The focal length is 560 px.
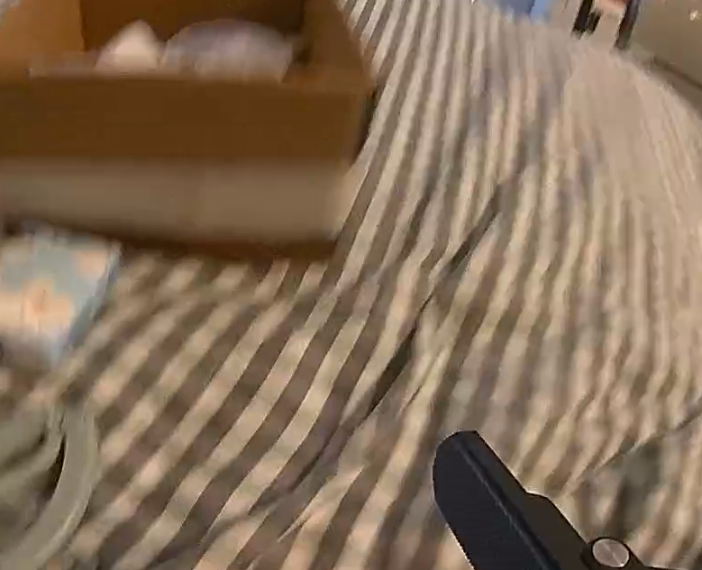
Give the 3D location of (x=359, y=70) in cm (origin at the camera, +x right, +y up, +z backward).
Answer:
(0.7, 9.4, -23.5)

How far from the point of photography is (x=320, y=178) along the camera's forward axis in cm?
23.9

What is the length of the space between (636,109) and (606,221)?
22.6cm

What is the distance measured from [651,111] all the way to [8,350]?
0.589 m

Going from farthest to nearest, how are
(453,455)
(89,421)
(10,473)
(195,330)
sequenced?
1. (195,330)
2. (89,421)
3. (10,473)
4. (453,455)

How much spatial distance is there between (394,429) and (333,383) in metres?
0.033

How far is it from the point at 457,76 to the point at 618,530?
0.385 meters

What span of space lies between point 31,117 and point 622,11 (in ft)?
5.999

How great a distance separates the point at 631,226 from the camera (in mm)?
348

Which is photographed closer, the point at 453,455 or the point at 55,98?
the point at 453,455

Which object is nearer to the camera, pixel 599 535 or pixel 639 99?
pixel 599 535

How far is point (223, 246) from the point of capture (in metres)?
0.264

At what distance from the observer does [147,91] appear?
0.638 ft

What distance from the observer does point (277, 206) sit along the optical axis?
0.815 feet

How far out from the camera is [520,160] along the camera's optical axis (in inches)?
14.94

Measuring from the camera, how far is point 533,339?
0.273m

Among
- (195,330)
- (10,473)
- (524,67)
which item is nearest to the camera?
(10,473)

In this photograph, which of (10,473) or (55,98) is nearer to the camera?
(10,473)

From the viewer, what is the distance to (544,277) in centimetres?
29.8

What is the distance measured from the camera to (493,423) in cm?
22.5

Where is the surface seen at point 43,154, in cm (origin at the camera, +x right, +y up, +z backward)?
(-13.0, 5.7, -20.8)

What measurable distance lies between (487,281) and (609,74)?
1.263ft

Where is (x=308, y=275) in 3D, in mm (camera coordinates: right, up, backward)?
(-22, 5, -287)
